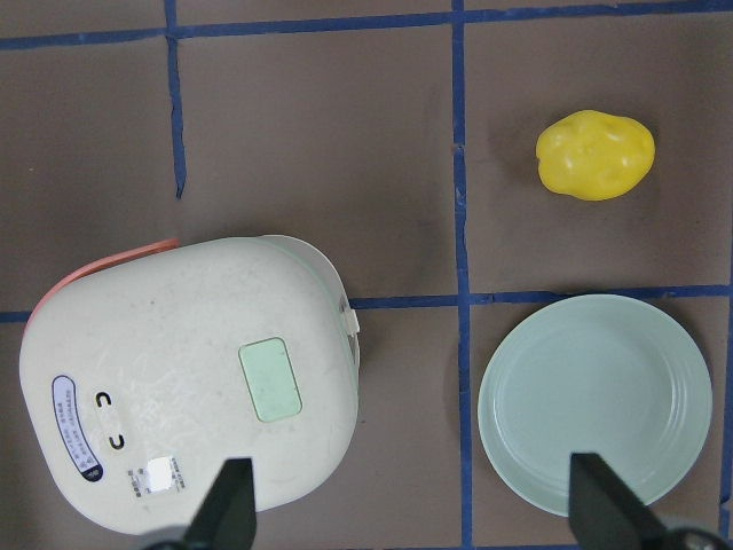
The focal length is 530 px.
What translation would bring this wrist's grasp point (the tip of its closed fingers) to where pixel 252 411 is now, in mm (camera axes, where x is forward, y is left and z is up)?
(134, 78, -18)

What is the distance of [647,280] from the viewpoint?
1.514ft

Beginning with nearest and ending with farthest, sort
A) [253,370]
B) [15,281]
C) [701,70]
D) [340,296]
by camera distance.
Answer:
[253,370]
[340,296]
[701,70]
[15,281]

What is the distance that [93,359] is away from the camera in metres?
0.291

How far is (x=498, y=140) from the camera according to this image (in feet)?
1.481

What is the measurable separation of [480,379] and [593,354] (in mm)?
100

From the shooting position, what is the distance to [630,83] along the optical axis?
443 millimetres

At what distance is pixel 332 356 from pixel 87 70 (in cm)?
35.2

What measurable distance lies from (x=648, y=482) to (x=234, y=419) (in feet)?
1.257

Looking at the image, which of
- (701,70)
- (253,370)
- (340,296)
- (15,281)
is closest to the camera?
(253,370)

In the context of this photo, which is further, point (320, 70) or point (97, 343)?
point (320, 70)

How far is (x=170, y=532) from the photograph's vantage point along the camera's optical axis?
0.310m

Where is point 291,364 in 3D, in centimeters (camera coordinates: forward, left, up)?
(29.2, 4.5, -5.2)

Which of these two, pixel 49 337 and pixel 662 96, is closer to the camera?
pixel 49 337

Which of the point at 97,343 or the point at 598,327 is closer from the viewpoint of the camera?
the point at 97,343

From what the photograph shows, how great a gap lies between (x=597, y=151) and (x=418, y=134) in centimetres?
14.3

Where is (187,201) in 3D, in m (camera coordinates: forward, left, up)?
(0.466, 0.164, 0.062)

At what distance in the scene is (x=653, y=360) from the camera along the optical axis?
0.461m

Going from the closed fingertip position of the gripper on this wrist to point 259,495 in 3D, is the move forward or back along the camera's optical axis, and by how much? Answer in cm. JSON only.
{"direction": "forward", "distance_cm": 14.5}

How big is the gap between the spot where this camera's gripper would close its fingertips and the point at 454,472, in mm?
357

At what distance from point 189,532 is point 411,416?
38.6 cm

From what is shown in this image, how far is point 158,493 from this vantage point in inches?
11.90

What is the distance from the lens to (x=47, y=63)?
0.456m

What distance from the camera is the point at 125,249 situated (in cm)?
47.3

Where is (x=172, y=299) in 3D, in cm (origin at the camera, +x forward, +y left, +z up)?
(29.0, 11.0, -1.5)

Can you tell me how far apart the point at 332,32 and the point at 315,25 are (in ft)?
0.051

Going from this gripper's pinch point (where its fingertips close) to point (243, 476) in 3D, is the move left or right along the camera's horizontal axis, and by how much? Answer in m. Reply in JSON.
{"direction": "left", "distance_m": 0.044}
